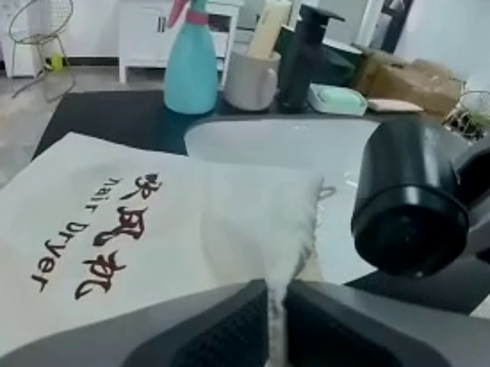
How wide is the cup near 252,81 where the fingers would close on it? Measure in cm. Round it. About 8 cm
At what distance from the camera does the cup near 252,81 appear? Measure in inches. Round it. About 16 in
